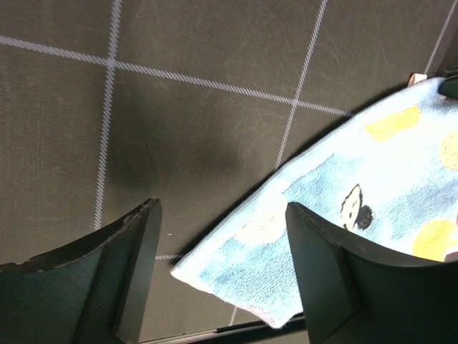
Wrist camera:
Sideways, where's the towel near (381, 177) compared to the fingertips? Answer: 12.3 cm right
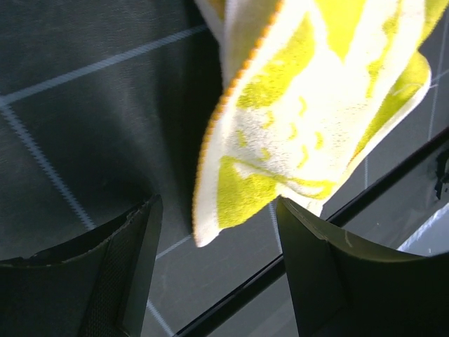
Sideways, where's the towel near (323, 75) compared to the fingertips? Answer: 5.7 cm right
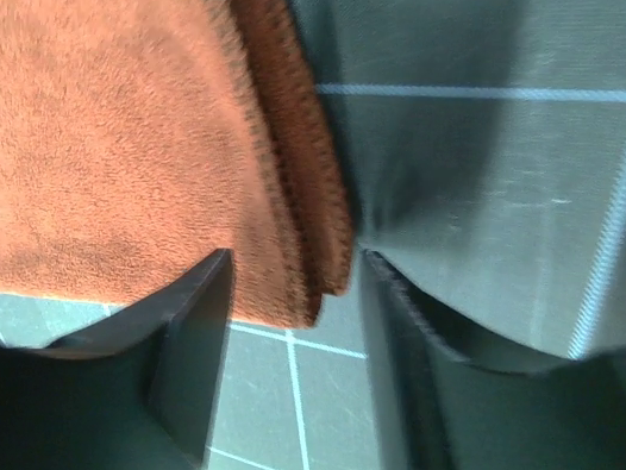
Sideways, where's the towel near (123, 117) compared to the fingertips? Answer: 5.7 cm left
